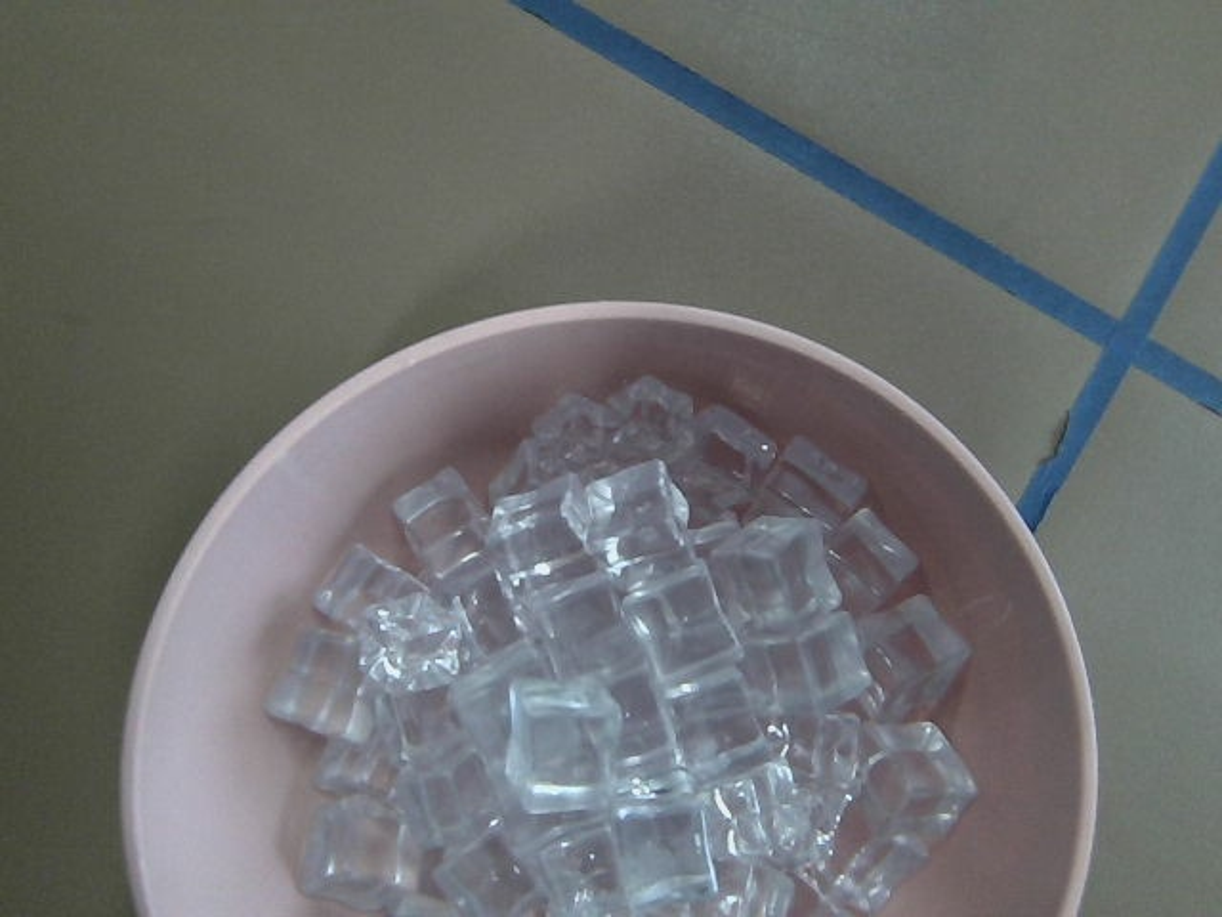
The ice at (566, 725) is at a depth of 220mm.
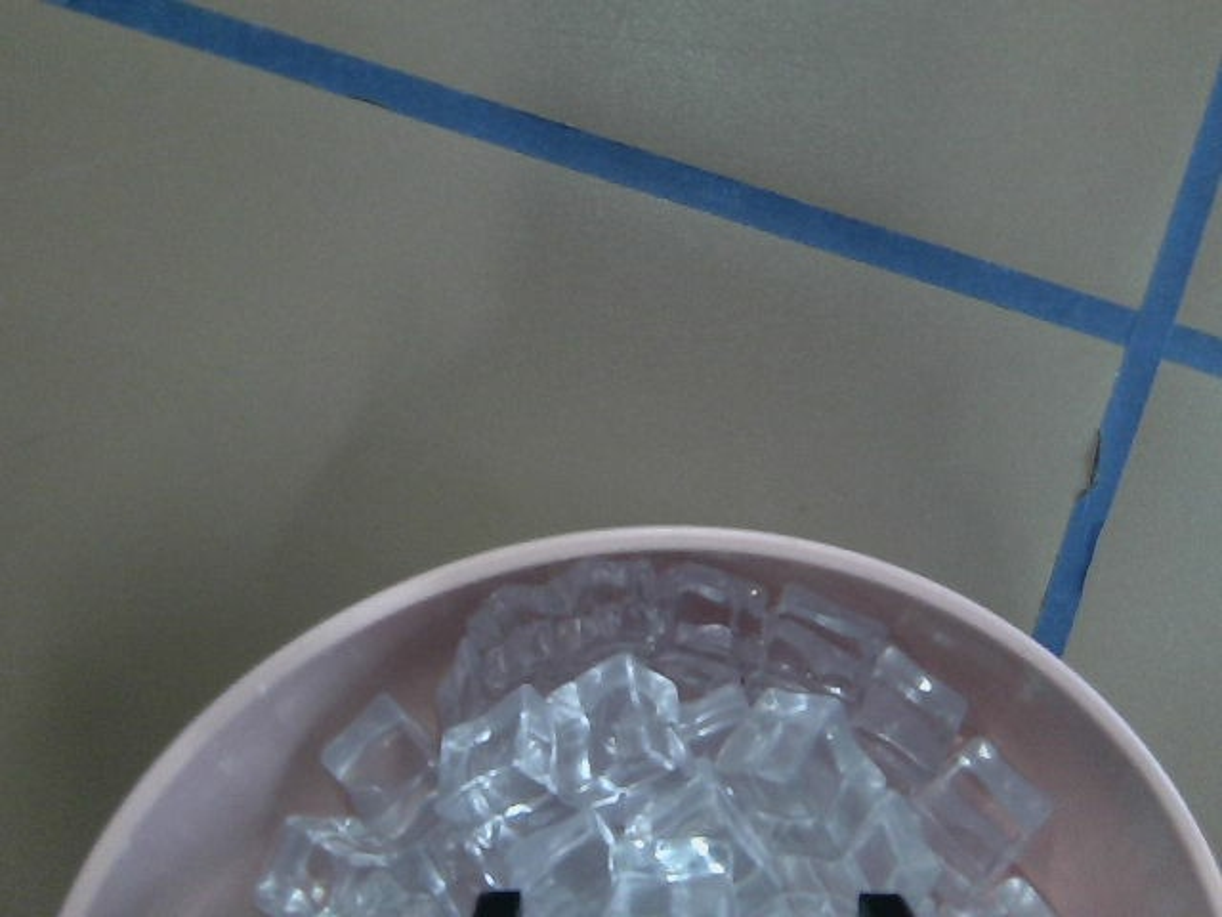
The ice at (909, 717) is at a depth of 184mm.
